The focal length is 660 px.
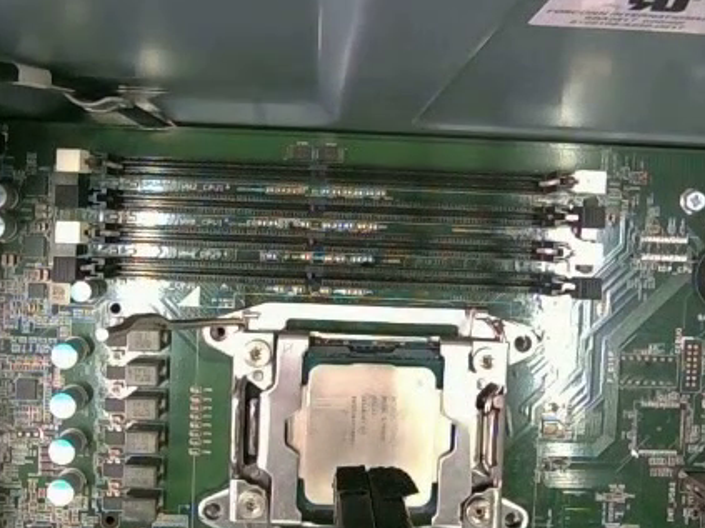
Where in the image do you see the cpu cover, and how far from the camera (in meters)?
[257,423], 0.200 meters

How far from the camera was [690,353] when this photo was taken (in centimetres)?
21.2

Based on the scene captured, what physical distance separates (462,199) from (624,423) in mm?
88

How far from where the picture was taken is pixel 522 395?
0.688 feet

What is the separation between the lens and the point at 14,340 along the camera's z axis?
20.0 centimetres

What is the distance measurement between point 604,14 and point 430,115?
0.086m

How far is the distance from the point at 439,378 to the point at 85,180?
118 mm

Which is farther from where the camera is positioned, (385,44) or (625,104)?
(625,104)

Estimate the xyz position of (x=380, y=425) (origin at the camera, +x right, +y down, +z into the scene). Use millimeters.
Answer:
(8, 48, 200)

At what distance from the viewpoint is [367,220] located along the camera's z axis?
0.203m

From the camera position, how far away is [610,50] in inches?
4.57

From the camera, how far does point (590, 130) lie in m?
0.197

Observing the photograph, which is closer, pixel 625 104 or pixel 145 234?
pixel 625 104

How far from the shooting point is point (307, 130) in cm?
20.2

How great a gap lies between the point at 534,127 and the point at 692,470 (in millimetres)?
121

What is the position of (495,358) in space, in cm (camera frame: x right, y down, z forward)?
(4.3, 2.9, 20.3)

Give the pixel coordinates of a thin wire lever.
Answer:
(195, 323)

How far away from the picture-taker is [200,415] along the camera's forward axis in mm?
204

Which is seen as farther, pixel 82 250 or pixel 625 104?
pixel 82 250
